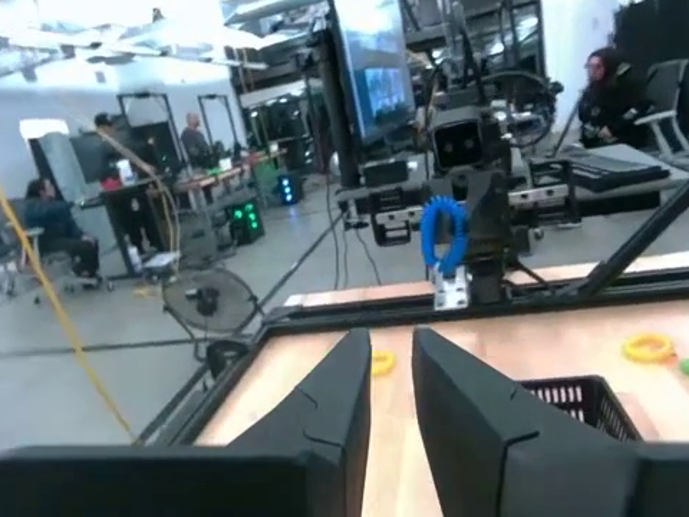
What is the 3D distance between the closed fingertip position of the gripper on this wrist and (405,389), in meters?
0.487

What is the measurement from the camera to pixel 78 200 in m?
4.320

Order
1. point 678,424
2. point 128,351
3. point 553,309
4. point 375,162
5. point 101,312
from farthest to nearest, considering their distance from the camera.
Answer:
point 101,312, point 128,351, point 375,162, point 553,309, point 678,424

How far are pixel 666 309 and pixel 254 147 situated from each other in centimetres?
482.9

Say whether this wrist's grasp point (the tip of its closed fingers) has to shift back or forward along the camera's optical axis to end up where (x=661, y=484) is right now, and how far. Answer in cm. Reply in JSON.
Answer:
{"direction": "back", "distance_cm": 7.4}

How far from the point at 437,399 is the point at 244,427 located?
0.527 m

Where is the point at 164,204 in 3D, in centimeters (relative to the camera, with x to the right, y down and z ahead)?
(-176.0, -52.6, 451.9)

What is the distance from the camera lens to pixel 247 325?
2.767 m

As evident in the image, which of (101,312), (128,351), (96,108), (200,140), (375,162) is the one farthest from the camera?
(200,140)

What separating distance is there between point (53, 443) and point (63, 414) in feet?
0.864

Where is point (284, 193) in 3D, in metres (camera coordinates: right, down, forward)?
(-0.659, -0.720, 5.138)

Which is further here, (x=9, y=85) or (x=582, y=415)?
(x=9, y=85)

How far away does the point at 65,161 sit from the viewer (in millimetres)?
4242

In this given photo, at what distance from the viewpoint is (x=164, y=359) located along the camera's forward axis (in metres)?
2.800

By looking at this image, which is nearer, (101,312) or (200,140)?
(101,312)

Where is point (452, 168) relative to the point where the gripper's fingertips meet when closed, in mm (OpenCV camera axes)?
(90, -103, 319)

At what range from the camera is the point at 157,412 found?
2.243 m

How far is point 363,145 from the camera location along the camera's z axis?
1.151 m

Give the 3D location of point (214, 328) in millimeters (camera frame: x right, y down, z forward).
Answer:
(-755, 404, 2687)

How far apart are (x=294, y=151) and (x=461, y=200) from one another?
495.8 cm

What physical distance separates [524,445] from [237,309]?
8.953 ft

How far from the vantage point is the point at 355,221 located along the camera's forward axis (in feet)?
4.145

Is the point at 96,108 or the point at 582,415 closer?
the point at 582,415

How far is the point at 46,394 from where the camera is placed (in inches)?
104.80

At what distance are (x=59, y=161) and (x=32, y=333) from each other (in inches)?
62.18

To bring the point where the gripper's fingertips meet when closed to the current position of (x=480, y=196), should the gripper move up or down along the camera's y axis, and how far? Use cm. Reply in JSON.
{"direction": "up", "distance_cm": 7.3}

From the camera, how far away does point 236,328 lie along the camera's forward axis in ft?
8.849
